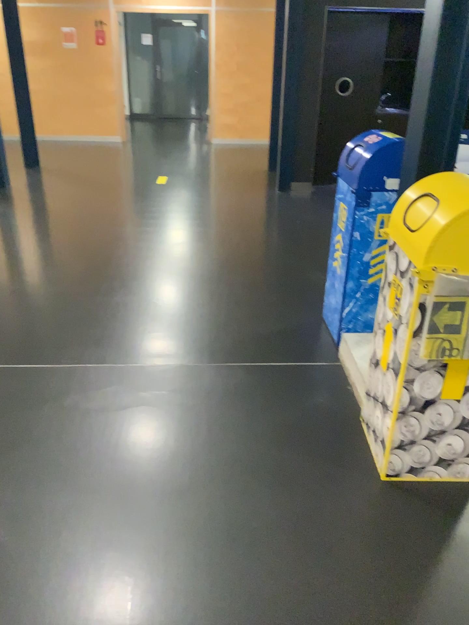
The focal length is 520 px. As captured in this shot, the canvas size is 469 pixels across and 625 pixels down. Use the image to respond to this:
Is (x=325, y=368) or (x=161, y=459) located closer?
(x=161, y=459)

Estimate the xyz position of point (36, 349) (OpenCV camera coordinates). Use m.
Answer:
(-1.04, 0.23, 2.75)

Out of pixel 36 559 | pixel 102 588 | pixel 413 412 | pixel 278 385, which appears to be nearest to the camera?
pixel 102 588

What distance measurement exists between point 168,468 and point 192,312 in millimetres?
1327

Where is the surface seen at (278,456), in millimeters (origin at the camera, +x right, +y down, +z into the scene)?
(177, 595, 2053)

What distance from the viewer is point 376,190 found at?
2482 mm

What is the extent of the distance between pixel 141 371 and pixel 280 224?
108 inches

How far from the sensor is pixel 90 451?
2.05m

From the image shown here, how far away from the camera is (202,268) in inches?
151

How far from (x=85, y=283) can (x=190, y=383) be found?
1418 millimetres

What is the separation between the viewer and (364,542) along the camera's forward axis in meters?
1.70

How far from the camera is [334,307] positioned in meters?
2.75

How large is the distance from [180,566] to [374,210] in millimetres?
1772

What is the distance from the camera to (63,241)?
4344mm

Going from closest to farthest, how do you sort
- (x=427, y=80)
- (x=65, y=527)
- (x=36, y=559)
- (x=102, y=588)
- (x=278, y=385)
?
(x=102, y=588), (x=36, y=559), (x=65, y=527), (x=427, y=80), (x=278, y=385)

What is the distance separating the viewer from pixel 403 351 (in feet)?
5.65

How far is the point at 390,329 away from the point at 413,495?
0.61 metres

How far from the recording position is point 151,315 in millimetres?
3129

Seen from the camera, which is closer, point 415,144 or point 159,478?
point 159,478

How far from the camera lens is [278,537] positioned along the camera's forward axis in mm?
1710

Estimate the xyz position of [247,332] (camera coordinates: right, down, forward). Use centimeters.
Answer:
(8, 15, 296)

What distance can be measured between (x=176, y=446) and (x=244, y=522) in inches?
17.9
